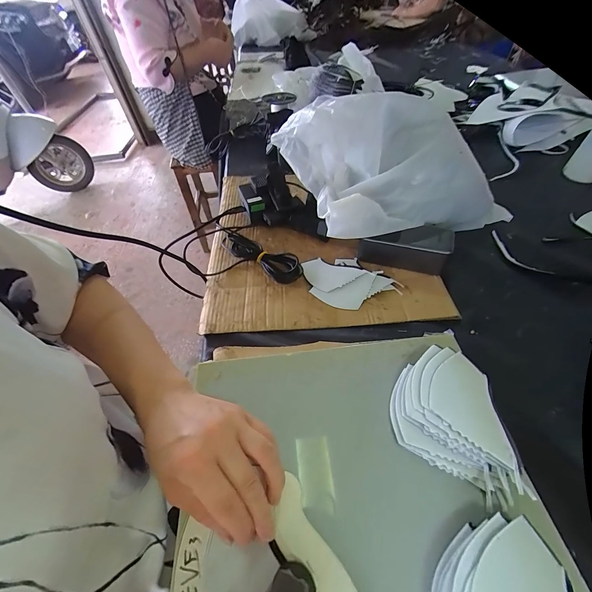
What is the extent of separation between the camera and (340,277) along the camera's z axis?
42.4cm

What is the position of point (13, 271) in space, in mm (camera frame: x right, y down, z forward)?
(-230, -20, 229)

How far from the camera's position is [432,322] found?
38.0 centimetres

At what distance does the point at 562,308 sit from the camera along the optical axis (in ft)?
1.268

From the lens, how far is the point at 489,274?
429 mm

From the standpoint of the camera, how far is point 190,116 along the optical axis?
3.375 ft

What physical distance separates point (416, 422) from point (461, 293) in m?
0.236

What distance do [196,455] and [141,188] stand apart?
2.330 meters

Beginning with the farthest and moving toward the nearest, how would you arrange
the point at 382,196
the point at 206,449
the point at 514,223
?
the point at 514,223
the point at 382,196
the point at 206,449

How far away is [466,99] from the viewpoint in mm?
887

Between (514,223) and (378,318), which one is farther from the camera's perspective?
(514,223)

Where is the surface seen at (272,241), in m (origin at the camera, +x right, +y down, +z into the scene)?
(-0.042, -0.096, 0.501)

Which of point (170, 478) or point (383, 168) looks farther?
point (383, 168)

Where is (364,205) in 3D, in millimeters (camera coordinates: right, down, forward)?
(98, -129, 401)

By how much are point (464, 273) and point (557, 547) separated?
12.53 inches

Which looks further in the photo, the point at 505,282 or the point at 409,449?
the point at 505,282

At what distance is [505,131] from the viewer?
0.692m

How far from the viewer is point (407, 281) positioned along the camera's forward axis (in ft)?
1.396

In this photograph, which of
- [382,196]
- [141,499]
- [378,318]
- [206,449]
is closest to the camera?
[206,449]

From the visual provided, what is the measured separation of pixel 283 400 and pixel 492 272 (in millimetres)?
377

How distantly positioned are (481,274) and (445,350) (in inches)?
8.22

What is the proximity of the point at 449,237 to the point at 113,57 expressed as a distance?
8.992 feet

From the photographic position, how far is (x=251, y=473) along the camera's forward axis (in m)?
0.205
